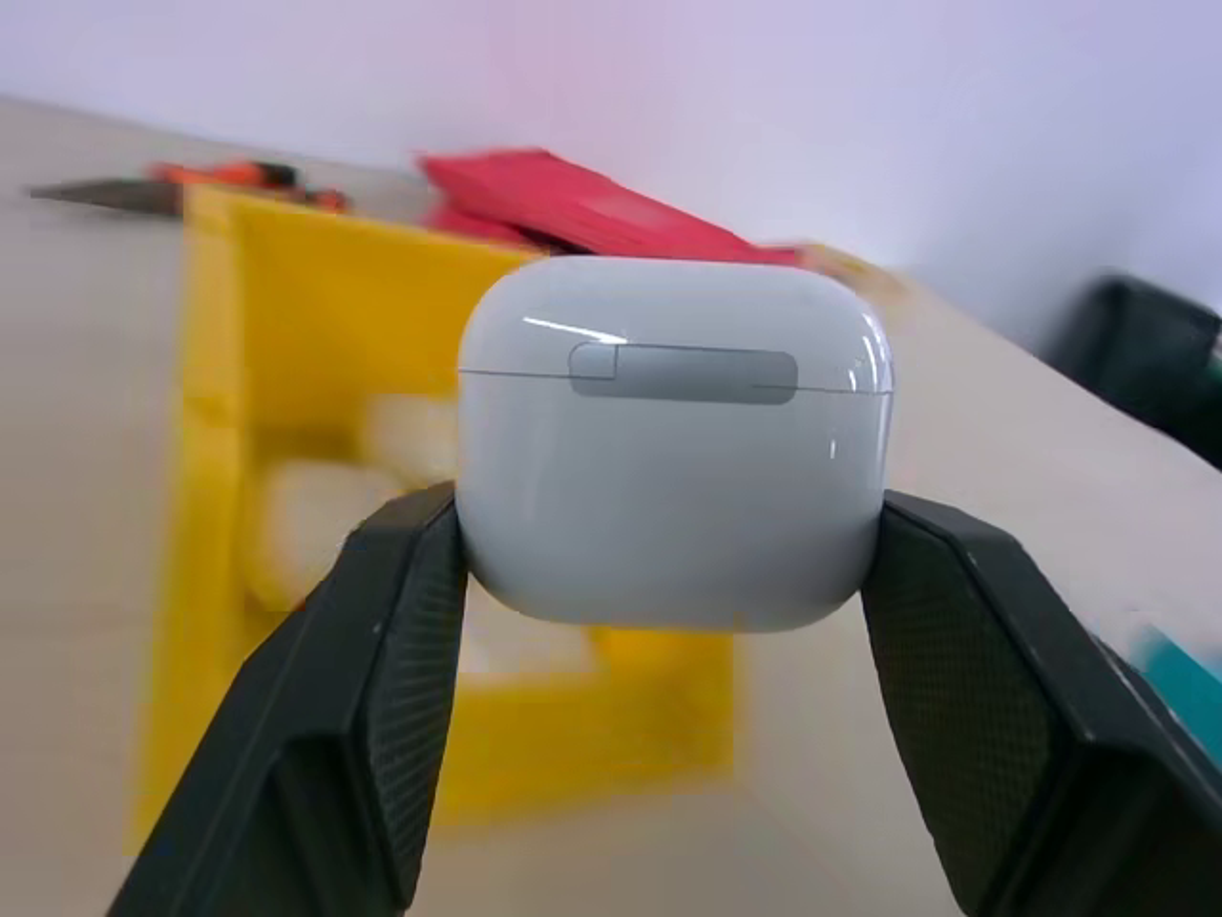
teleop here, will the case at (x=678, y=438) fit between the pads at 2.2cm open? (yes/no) No
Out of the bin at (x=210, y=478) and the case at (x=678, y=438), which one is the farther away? The bin is the more distant one.
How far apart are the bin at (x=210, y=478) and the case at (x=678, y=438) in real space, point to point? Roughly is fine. Straight line: 10cm.
